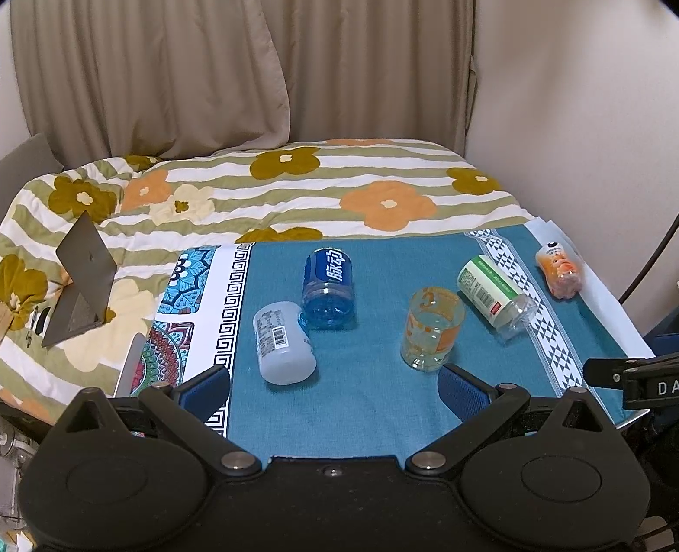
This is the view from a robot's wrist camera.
Q: What distance is there between the spot at column 400, row 497 and the spot at column 187, row 427, in inches?
A: 2.1
Q: If I'm looking through this camera, how far away is the spot at column 103, row 297, in inches?
A: 25.5
Q: Which one is more distant from the lens: the spot at column 353, row 114 or the spot at column 187, row 427?
A: spot at column 353, row 114
Q: what is distance of the spot at column 546, row 325 to the camera
Report lengths in inches.
A: 15.6
Q: Give me the range from the camera to the spot at column 465, row 279. Report lengths in inches.
A: 16.0
Q: From where the camera stands, is the spot at column 368, row 313 or the spot at column 400, row 497 closer?
A: spot at column 400, row 497
